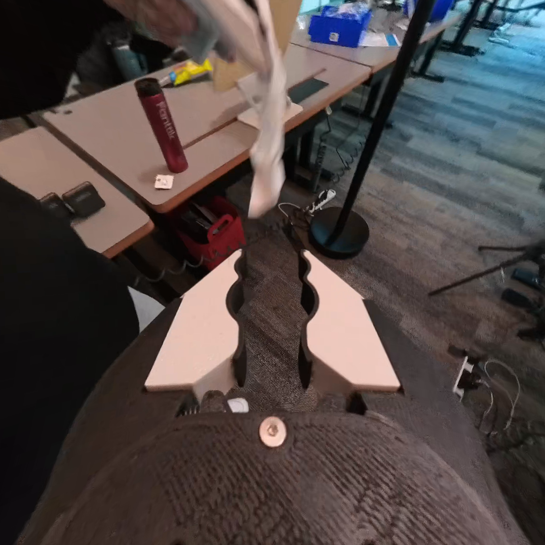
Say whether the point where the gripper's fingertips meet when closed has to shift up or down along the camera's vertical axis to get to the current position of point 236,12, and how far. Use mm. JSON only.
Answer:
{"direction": "up", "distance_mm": 134}

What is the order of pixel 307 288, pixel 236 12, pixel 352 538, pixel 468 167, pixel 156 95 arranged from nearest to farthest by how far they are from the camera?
pixel 352 538, pixel 307 288, pixel 236 12, pixel 156 95, pixel 468 167

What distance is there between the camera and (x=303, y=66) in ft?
3.603

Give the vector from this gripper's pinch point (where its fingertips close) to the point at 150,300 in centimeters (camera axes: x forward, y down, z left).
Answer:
(39.7, 8.2, 29.3)

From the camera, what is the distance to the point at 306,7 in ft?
13.320

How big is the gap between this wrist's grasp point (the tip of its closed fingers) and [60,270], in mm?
196

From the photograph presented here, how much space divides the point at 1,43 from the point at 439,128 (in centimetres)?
291.3

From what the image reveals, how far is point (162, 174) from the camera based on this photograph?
2.282 feet

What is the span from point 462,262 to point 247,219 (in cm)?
138.1

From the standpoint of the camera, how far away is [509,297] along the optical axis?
1244 mm

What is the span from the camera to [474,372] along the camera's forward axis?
0.980 meters

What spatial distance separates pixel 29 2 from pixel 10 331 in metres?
0.241

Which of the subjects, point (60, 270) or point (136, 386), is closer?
point (136, 386)

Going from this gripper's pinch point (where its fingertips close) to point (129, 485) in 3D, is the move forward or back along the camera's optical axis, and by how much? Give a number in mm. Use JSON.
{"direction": "back", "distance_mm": 110}

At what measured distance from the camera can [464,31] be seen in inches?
116.89

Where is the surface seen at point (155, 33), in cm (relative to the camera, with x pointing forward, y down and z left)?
(16.5, -17.3, 8.4)

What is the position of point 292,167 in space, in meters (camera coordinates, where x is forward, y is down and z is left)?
(1.695, -0.778, -0.148)

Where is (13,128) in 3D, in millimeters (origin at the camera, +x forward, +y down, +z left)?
(1644, -1034, 1861)

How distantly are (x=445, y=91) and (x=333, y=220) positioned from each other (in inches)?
99.16

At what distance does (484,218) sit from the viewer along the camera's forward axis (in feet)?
5.142

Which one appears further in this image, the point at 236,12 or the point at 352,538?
the point at 236,12

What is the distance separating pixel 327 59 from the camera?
45.09 inches

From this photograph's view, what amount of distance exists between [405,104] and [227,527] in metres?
3.277

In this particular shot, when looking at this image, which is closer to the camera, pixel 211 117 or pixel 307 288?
pixel 307 288

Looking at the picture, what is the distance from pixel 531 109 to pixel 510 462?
3.251 metres

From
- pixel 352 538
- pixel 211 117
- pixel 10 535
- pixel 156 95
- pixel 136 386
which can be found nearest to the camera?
pixel 352 538

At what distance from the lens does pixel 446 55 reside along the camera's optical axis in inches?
120.27
